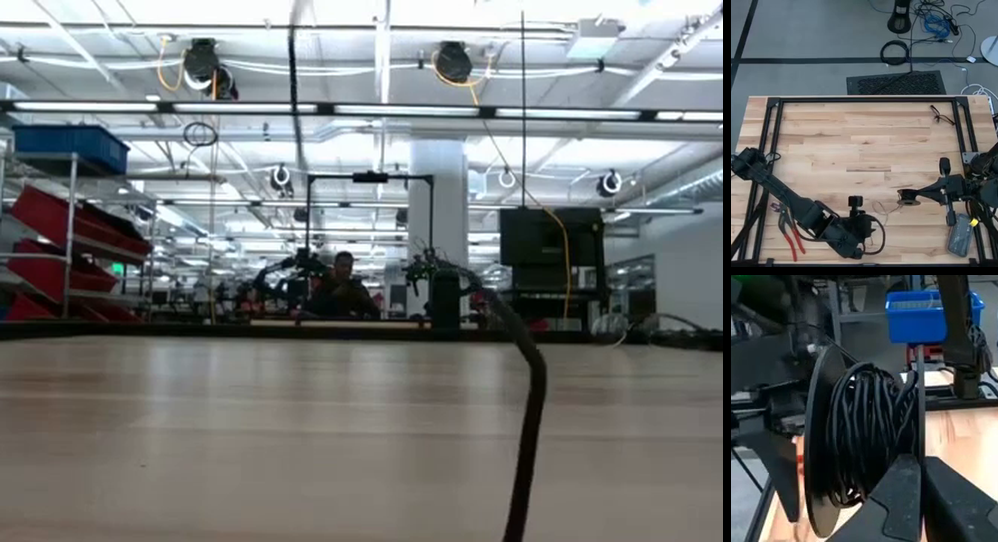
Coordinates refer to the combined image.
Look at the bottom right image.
Roughly how far is the point at (952, 440) from the point at (892, 321) in the actual scene, in inches? Round it. Answer in a sentence. -> I get 63 inches.
Roughly how far is the point at (807, 320) from the point at (861, 409) in the actual scene, in inches? Round it. Answer in a sentence. -> I get 7 inches.
Roughly how far is the point at (953, 414) from the point at (775, 396) in the actual scene, in inches? Round it. Answer in a sentence. -> I get 20 inches.
From the viewpoint of this shot, is the point at (952, 440) under 10 inches away? Return a boolean. -> False
Hey, which is nearer the camera, the point at (892, 321) or the point at (861, 409)? Answer in a sentence. -> The closer one is the point at (861, 409).
The point at (953, 414) or the point at (775, 396), which one's closer? Tell me briefly. -> Should be the point at (775, 396).
How far is the point at (807, 320) from me, looking through this camera, in inches? Round it. Answer in a sentence. -> The camera is 11 inches from the point at (807, 320).
Find the depth of the point at (930, 319). Give it in inches. Round it. Answer in a sentence. -> The point at (930, 319) sits about 82 inches away.
